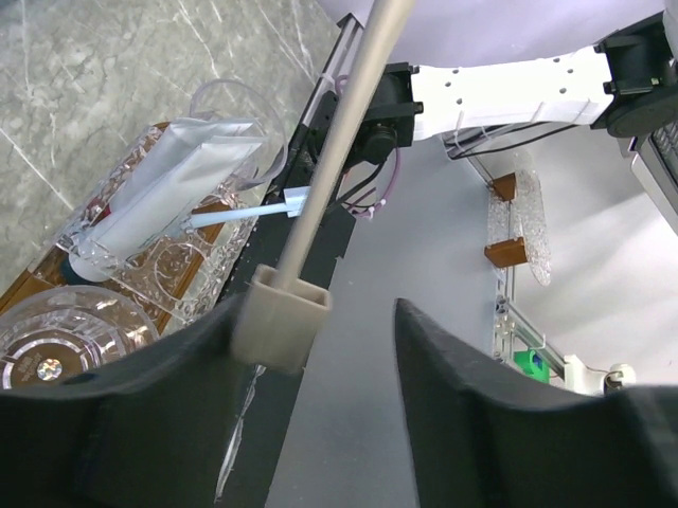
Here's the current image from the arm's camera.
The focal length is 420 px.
The estimated depth of the spot at pixel (85, 109) from the camera is 35.0 centimeters.
Checking the spot at pixel (426, 92) against the spot at pixel (369, 402), the one with less depth is the spot at pixel (426, 92).
Of the pair the spot at pixel (549, 327) and the spot at pixel (470, 105), the one farther out is the spot at pixel (549, 327).
